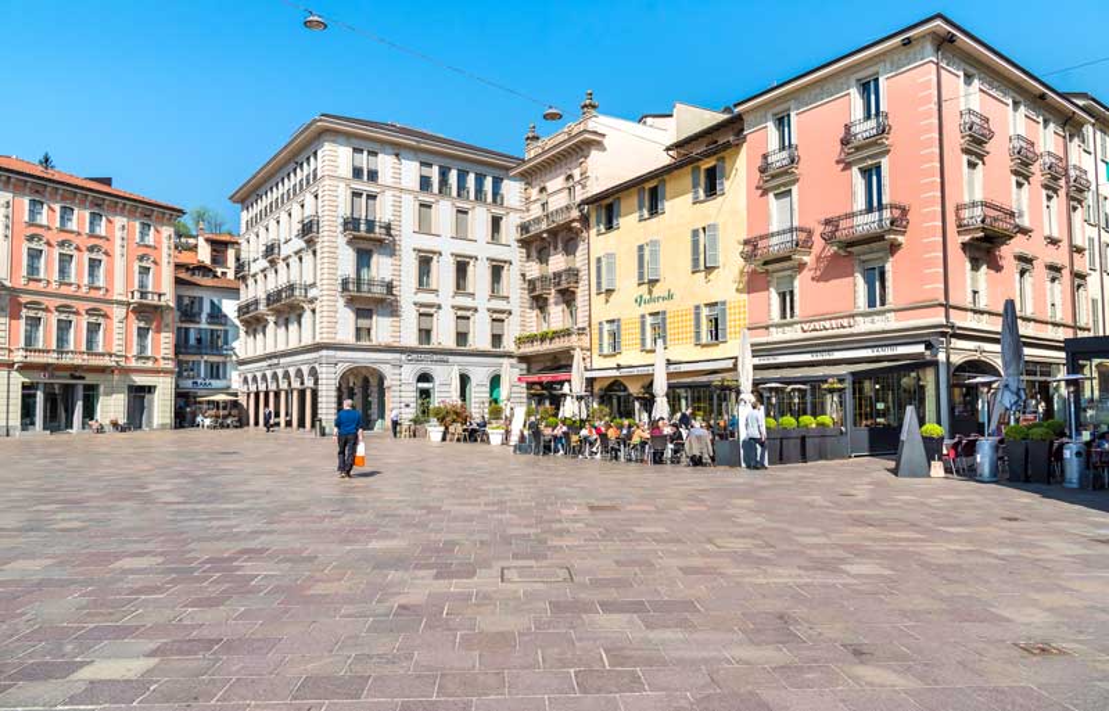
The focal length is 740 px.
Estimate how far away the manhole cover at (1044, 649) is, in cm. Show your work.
Edge pixels: (1017, 648), (1065, 649)
True size ≈ 29.9 cm
Size in the image = √((1065 − 1017)² + (649 − 648)²) = 48 px
Depth = focal length × true size / size in the image = 740 × 29.9 / 48 = 461.0 cm
